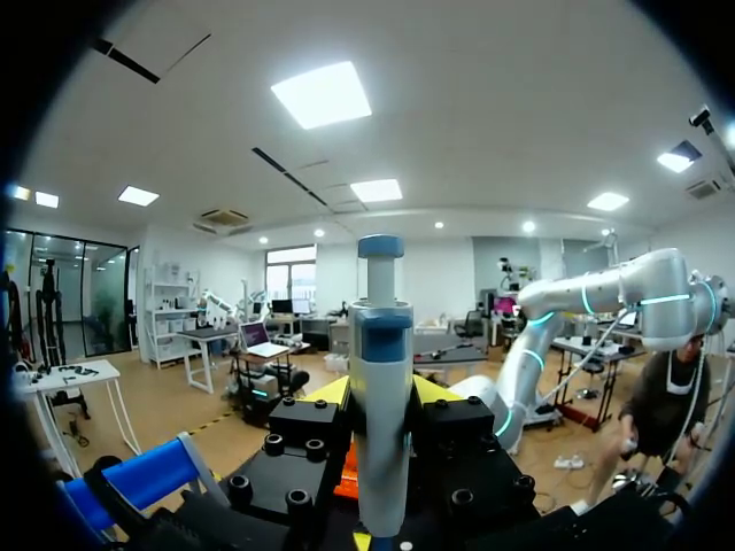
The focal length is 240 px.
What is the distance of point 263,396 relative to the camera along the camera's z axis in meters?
2.251

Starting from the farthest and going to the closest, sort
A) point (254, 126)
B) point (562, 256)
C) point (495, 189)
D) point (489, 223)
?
point (562, 256)
point (489, 223)
point (495, 189)
point (254, 126)

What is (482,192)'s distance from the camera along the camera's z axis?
9.995 ft

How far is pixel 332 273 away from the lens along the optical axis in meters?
5.529

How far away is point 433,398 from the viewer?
8.0cm

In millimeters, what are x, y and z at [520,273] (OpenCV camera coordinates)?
(1350, -134, 2066)

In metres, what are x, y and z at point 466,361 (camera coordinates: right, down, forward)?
(0.644, 0.544, 1.677)

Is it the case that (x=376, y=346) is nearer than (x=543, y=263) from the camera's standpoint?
Yes

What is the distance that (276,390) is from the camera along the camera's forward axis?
2425 millimetres

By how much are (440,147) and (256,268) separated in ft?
17.534

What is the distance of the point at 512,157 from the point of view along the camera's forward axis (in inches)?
81.35

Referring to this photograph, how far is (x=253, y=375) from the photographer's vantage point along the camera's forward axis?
2382 millimetres

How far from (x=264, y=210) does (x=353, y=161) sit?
1.958 meters

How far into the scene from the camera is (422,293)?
203.96 inches

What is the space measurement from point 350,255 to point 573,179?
462.0cm

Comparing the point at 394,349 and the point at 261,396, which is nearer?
the point at 394,349

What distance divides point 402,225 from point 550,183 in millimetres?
2736
